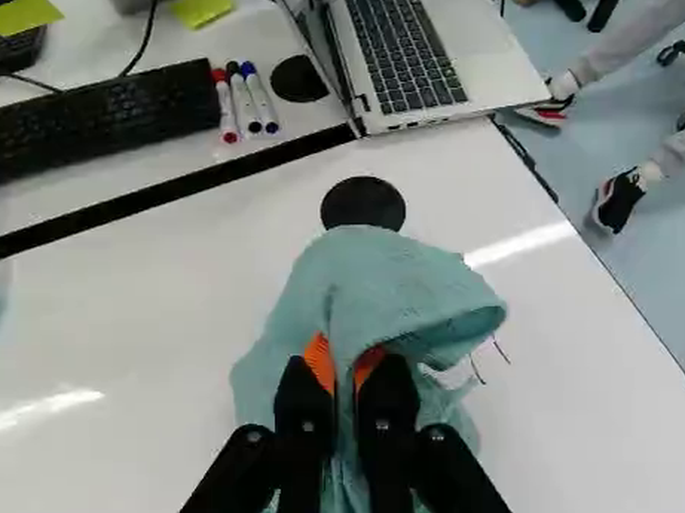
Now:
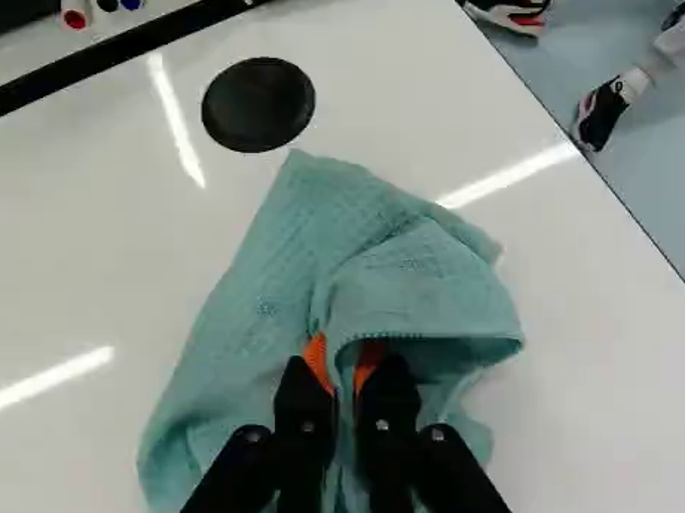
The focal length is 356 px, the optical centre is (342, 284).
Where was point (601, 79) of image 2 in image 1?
[618, 169]
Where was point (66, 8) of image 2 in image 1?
[224, 129]
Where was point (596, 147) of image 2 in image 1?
[615, 230]
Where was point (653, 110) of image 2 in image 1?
[666, 200]
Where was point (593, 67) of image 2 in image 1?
[612, 157]
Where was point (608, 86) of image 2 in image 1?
[625, 176]
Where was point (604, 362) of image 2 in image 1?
[622, 429]
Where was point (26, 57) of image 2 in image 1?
[190, 160]
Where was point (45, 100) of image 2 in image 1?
[205, 194]
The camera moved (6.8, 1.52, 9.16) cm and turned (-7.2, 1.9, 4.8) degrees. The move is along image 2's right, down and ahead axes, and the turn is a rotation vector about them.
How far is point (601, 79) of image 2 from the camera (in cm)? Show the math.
Match in image 1: (618, 169)
Lens distortion: small
With the camera's turn undone = (618, 169) rotated by (7.2, -1.9, -4.8) degrees = (601, 97)
Shift in y = 97 - 79 = 18 px
Pixels from centre = 97 - 284 = -187 px
Depth = (focal length * move down - pixels from centre * move ahead) / shift = (356 * 1.52 - (-187) * 9.16) / 18 = (541.12 - (-1712.92)) / 18 = 2254.04 / 18 = 125.2 cm
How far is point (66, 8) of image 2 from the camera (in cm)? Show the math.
Match in image 1: (224, 129)
Lens distortion: too large to triangulate
Estimated depth ≈ 29.3 cm
